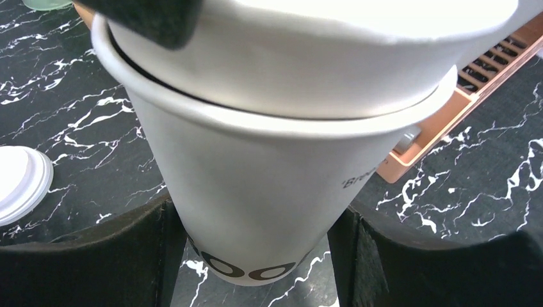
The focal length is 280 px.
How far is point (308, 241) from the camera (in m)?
0.101
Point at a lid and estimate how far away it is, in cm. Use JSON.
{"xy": [25, 164], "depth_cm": 29.1}
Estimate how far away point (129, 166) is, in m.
0.313
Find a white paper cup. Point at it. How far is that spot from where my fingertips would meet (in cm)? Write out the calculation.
Where the fingertips would meet: at (257, 189), depth ≈ 14.9 cm
White paper cup: at (296, 59), depth ≈ 4.2 cm
Ahead = object depth - fingertip depth = 4.2 - 14.9 = -10.7 cm
Right of the fingertips ≈ 1.2 cm
Down from the fingertips ≈ -3.2 cm
Distance = sqrt(ahead^2 + right^2 + down^2) = sqrt((-10.7)^2 + 1.2^2 + (-3.2)^2) = 11.2 cm
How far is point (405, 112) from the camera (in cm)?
5.6
